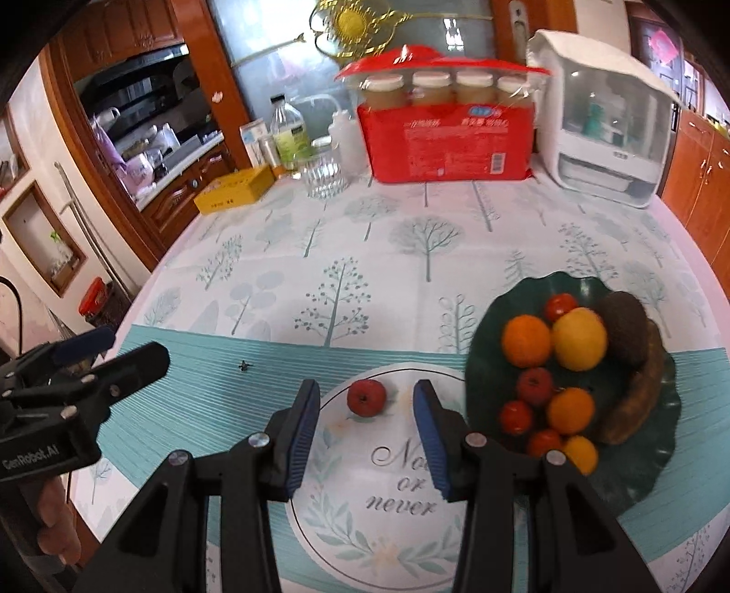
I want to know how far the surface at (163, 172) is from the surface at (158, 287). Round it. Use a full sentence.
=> The actual distance between the surface at (163, 172) and the surface at (158, 287) is close to 117 cm.
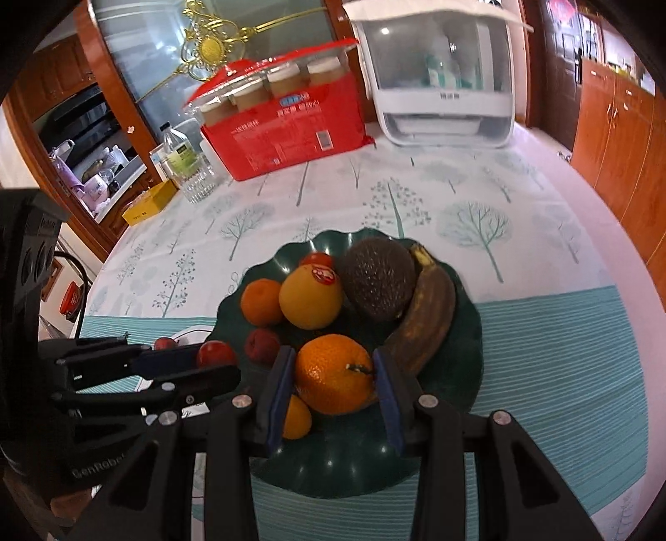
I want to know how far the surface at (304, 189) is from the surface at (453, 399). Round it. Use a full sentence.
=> The actual distance between the surface at (304, 189) and the surface at (453, 399) is close to 35 cm.
